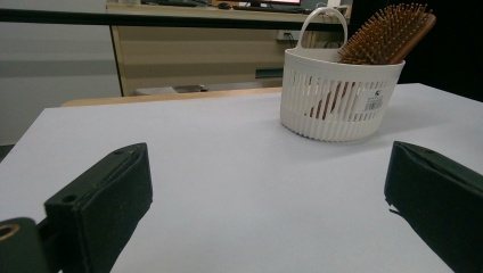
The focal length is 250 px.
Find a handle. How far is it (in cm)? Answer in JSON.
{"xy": [337, 15], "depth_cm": 34.7}
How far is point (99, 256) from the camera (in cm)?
6.2
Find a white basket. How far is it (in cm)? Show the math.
Location: (336, 93)
Opposite edges: (282, 83), (386, 106)
Size in the image = √((386 - 282)² + (106 - 83)²) = 107 px
Actual size ≈ 13.5 cm
Distance from the camera = focal length × actual size / size in the image = 250 × 13.5 / 107 = 31.5 cm
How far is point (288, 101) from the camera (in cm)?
32.9
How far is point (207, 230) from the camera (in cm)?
18.7
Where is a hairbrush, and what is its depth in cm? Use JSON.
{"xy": [390, 34], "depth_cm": 33.2}
